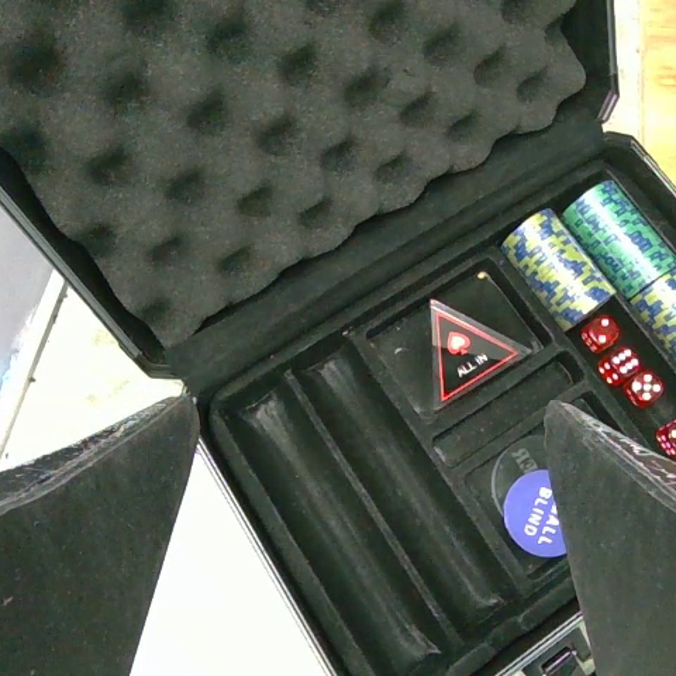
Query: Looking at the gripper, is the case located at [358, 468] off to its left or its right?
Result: left
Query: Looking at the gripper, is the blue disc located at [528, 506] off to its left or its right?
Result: right
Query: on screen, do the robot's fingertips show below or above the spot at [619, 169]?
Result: below
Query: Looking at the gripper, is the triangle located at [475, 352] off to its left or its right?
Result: right
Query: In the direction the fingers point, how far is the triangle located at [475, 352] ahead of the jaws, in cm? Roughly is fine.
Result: 15 cm
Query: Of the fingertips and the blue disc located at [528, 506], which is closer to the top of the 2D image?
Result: the fingertips
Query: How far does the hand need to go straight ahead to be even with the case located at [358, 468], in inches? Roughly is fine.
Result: 3 in
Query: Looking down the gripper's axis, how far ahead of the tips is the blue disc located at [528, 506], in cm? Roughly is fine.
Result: 6 cm
